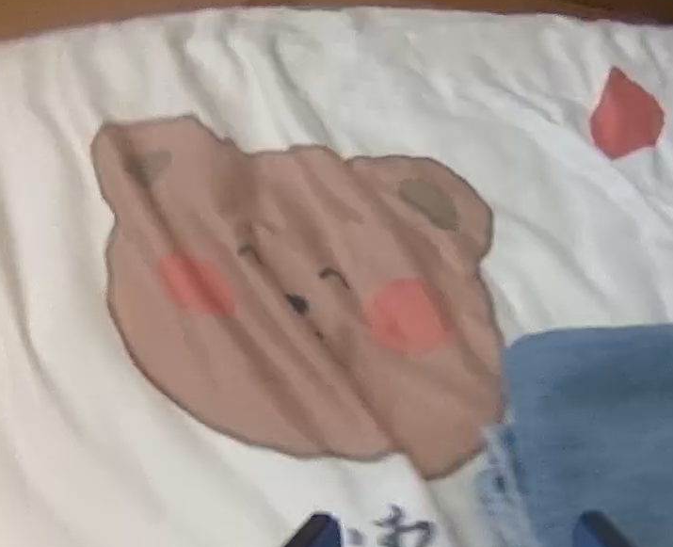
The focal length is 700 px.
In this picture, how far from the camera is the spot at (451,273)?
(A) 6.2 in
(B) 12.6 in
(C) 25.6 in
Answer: B
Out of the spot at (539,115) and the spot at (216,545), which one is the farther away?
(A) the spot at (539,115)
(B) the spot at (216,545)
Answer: A
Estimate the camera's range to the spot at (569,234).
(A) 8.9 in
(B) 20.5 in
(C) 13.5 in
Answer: C
